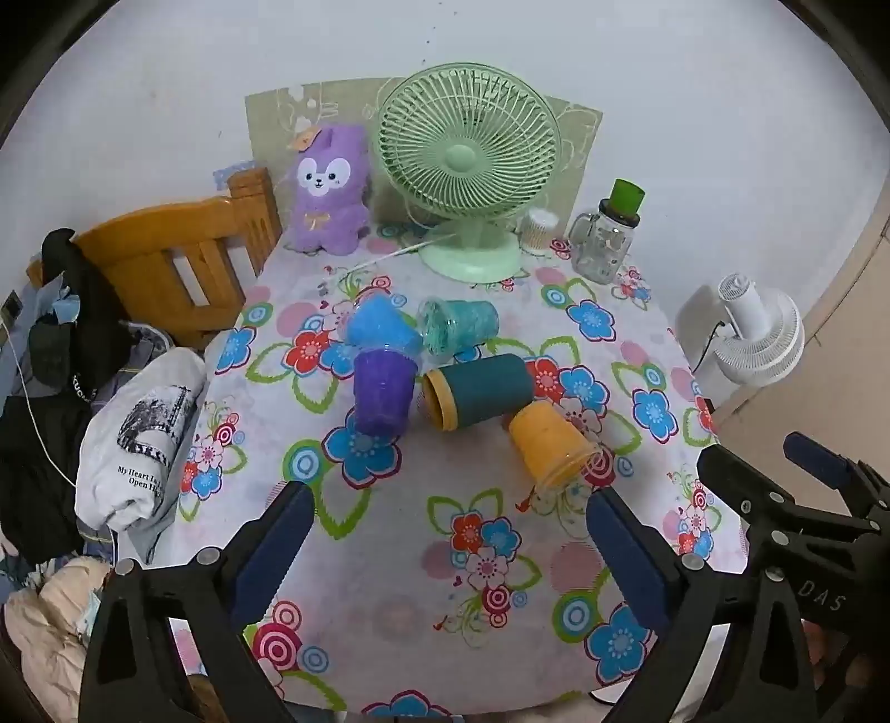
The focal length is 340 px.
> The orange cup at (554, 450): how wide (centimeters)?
5.9 centimeters
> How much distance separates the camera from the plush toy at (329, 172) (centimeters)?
42.3 centimeters
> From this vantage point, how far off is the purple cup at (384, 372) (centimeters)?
32.3 centimeters
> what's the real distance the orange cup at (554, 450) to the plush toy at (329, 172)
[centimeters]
49.3 centimeters
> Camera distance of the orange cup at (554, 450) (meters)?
0.297 meters
